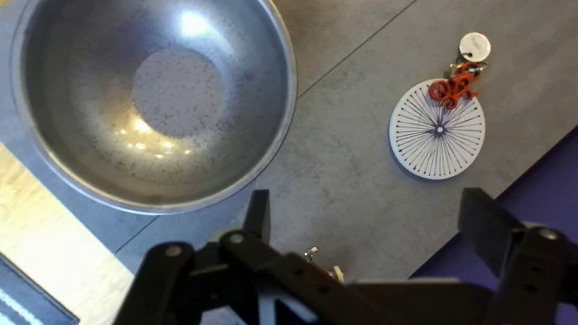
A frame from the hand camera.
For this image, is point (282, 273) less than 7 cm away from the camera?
No.
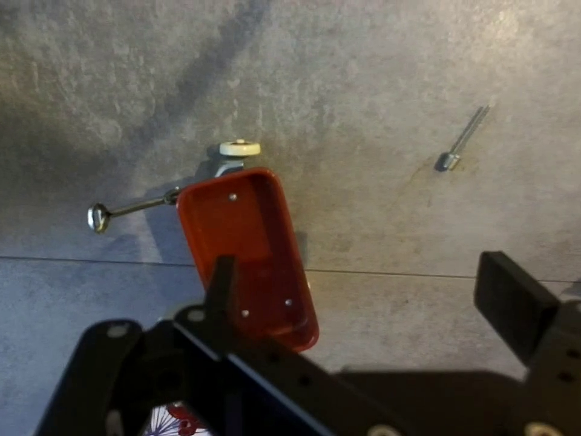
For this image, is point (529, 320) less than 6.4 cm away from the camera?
No.
